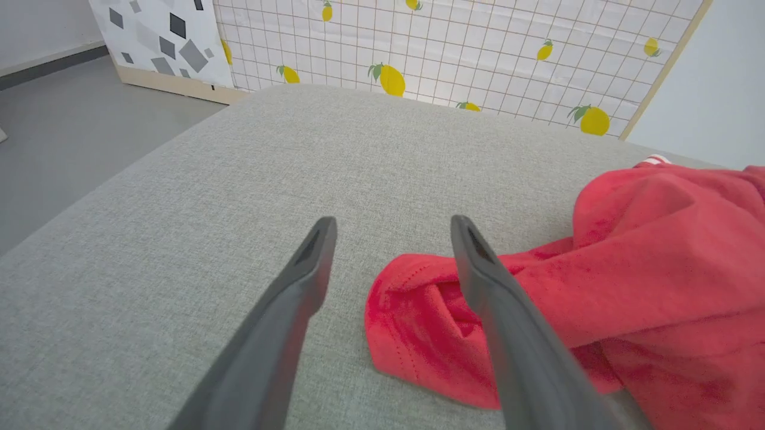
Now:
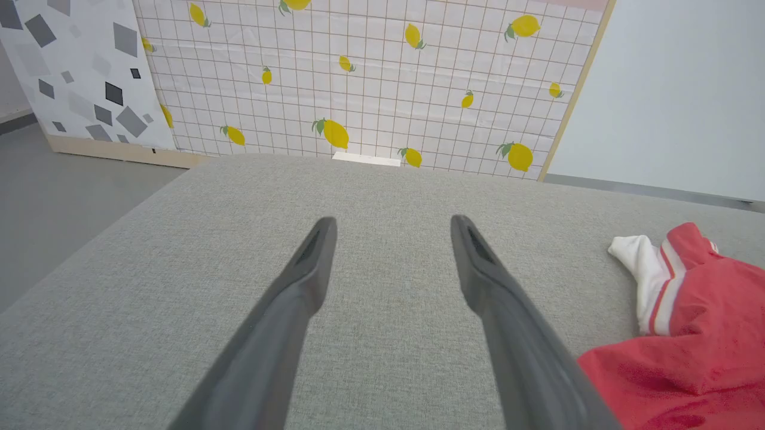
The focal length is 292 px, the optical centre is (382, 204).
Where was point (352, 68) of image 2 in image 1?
[419, 6]
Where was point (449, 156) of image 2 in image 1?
[512, 115]
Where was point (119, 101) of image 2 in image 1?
[183, 34]
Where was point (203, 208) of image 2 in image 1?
[265, 126]
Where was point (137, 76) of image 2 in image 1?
[200, 8]
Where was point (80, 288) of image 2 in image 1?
[146, 186]
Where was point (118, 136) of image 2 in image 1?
[181, 70]
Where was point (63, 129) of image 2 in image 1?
[131, 60]
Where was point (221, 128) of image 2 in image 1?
[277, 67]
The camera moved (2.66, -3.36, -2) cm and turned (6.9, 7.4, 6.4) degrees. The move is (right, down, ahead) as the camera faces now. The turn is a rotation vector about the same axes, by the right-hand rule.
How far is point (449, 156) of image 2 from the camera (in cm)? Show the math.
Match in image 1: (512, 115)
Lens distortion: small
With the camera's turn undone = (512, 115) rotated by (-6.9, -7.4, -6.4) degrees = (458, 144)
Parallax in y = 144 - 156 = -12 px
Pixels from centre = 144 - 204 = -60 px
Depth = (focal length * move down - pixels from centre * move ahead) / parallax = (292 * (-3.36) - (-60) * (-2)) / (-12) = (-981.12 - 120) / (-12) = -1101.12 / (-12) = 91.8 cm
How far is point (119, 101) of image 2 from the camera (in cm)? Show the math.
Match in image 1: (183, 34)
Lens distortion: too large to triangulate
Depth by eye: about 91.1 cm
